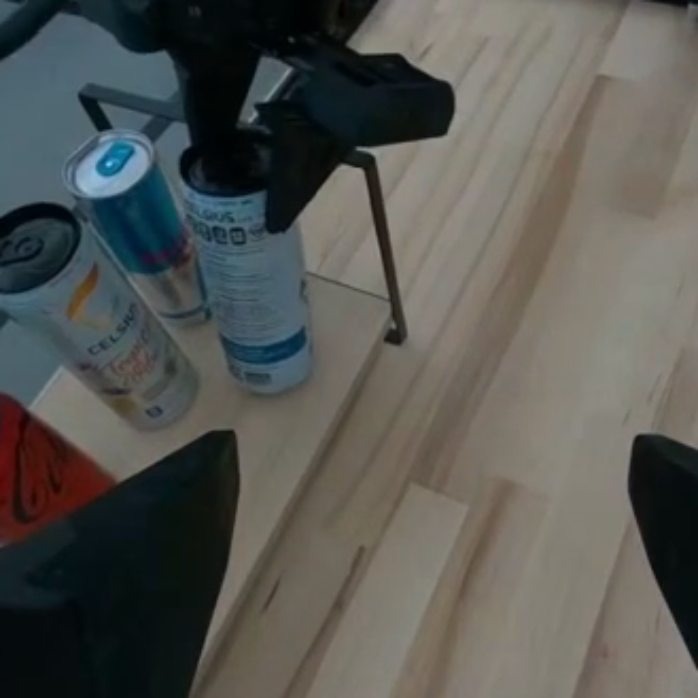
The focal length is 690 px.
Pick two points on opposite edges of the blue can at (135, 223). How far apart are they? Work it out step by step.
Physical size ≈ 13.3 cm
Edge pixels: (96, 136), (180, 324)
Size in the image = √((180 - 96)² + (324 - 136)²) = 206 px
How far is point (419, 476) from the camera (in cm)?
45.5
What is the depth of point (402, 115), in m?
0.256
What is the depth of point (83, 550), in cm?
6.4
